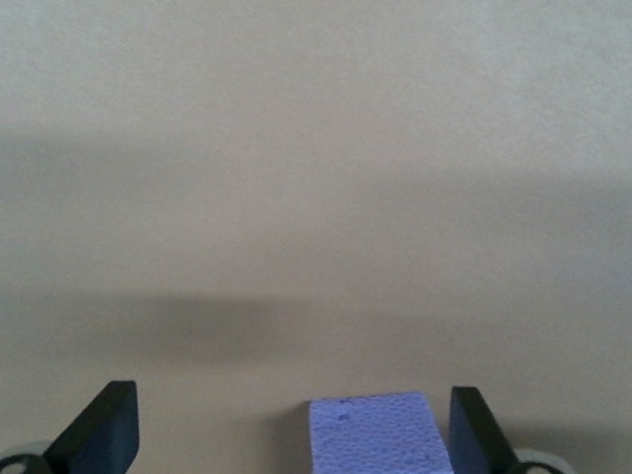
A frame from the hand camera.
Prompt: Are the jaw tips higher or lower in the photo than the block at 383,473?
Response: higher

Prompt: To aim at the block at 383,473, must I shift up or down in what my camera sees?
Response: down

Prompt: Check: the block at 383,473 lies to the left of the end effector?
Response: no

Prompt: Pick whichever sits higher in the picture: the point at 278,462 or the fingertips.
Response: the fingertips

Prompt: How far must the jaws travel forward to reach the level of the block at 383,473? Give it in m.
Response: 0.048 m

